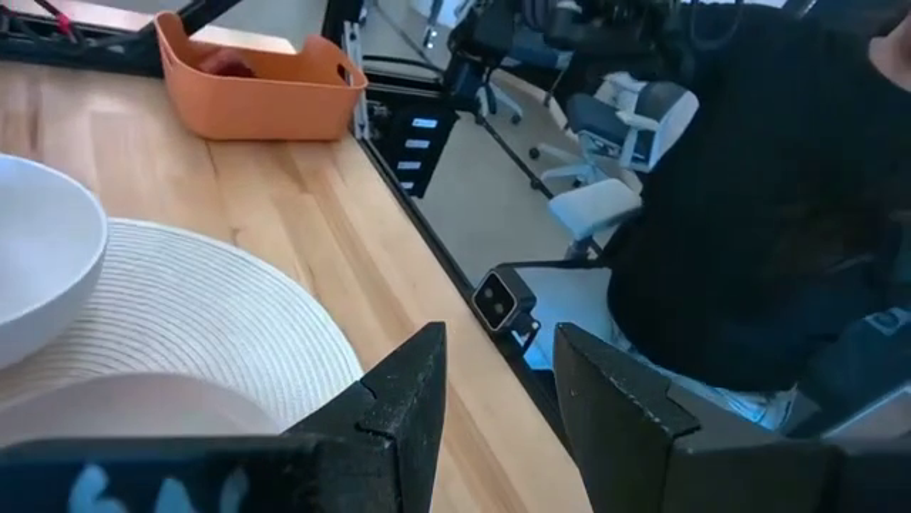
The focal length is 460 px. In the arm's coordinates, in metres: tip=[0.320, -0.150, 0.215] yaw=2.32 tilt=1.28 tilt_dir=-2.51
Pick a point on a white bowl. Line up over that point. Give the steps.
White bowl: pixel (51, 213)
Spot straight below the gripper: below the image
Error right in the image ≈ -0.226 m
Error up in the image ≈ 0.173 m
Image right, in the arm's axes = (cos(yaw), sin(yaw)) = (cos(2.32), sin(2.32)) = (-0.681, 0.732)
Image up, in the arm's axes = (-sin(yaw), cos(yaw)) = (-0.732, -0.681)
Move = error right · image right + error up · image up = -0.226 · (-0.681, 0.732) + 0.173 · (-0.732, -0.681) = (0.027, -0.283) m
Target = tip + move = (0.320, -0.150) + (0.027, -0.283) = (0.347, -0.433) m
Length of the move = √(0.027² + (-0.283)²) = 0.284 m
Lined up to begin with (within 0.02 m)? 0.284 ≥ 0.02, so no
